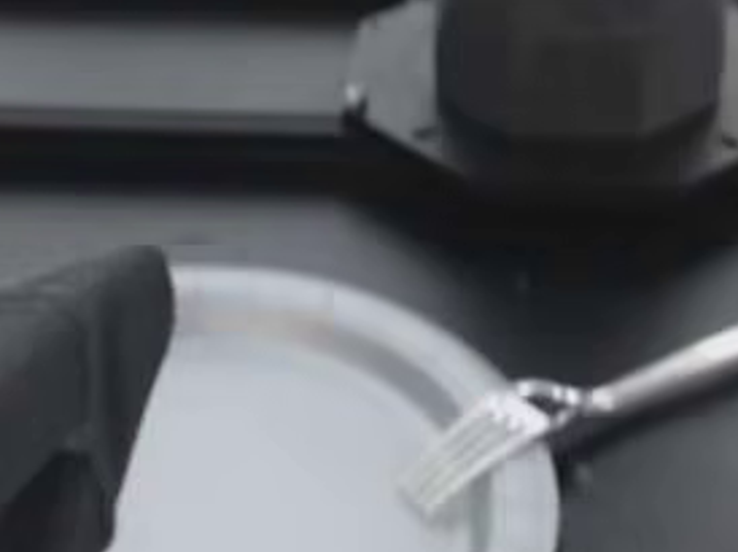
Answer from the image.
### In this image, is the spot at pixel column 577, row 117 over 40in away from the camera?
no

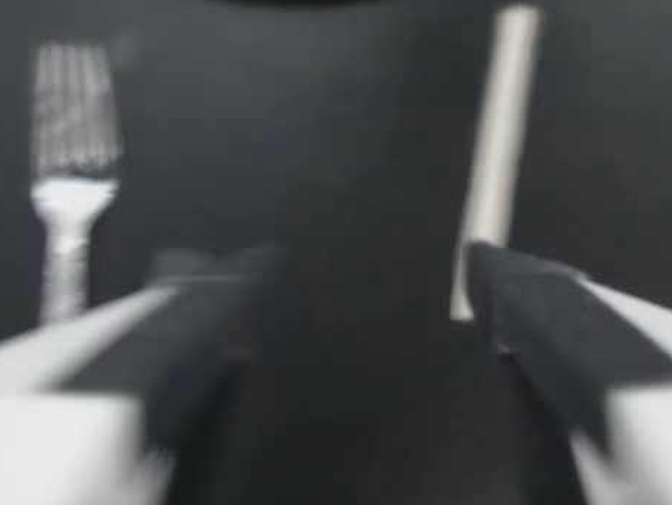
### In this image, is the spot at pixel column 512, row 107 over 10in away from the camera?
yes

